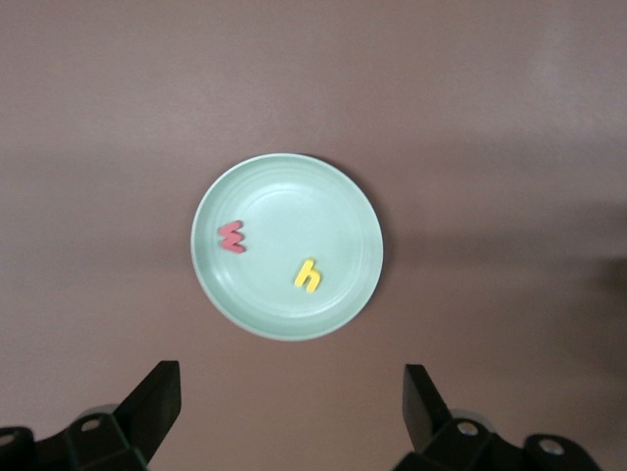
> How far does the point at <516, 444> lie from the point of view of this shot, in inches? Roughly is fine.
18 in.
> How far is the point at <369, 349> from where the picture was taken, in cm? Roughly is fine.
44 cm.
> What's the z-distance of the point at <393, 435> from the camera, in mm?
469 mm.
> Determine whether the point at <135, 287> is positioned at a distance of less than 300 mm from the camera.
No.
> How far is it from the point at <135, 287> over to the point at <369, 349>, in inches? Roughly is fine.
11 in.
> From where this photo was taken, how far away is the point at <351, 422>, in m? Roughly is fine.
0.47 m.
